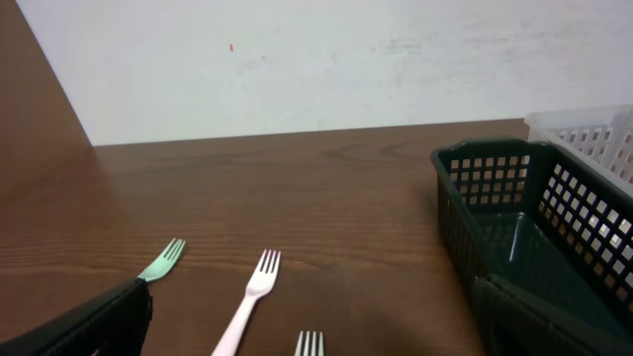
**Question:** What's the lateral misalignment of the fork seen at (260,285) relative to the jaws? Tell me briefly.
**Answer:** 6 centimeters to the left.

**Question:** Is the fingertip distance to the white basket seen at (591,132) shorter than 100 centimeters?
**Answer:** yes

**Question:** Report the distance the fork seen at (260,285) lies ahead of the fingertips along the gripper's heading. Tell me briefly.
**Answer:** About 16 centimeters.

**Question:** How far must you still advance to be level with the black basket seen at (535,214)? Tell me briefly.
**Answer:** 22 centimeters in the pointing direction.

**Question:** Side offset from my fingertips to the black basket seen at (535,214)? Tell me briefly.
**Answer:** Probably 24 centimeters to the right.

